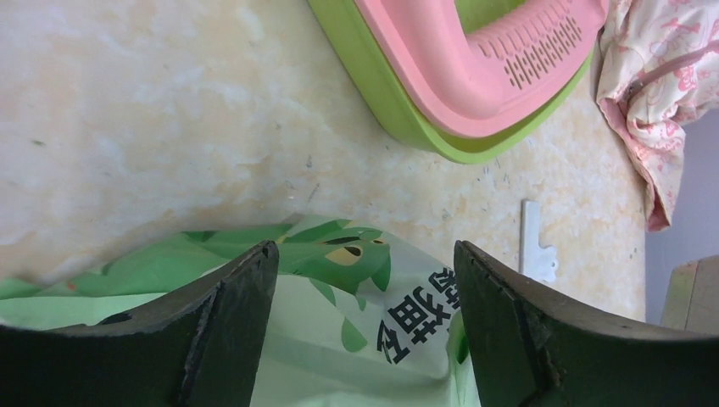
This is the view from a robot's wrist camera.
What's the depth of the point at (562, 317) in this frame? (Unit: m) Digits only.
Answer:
0.075
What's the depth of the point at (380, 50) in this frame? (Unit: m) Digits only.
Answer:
0.237
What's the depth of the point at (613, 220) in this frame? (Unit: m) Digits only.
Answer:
0.551
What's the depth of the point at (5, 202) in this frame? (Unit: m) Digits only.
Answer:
0.204
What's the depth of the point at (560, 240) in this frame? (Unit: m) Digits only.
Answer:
0.479
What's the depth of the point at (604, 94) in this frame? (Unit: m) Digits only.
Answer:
0.511
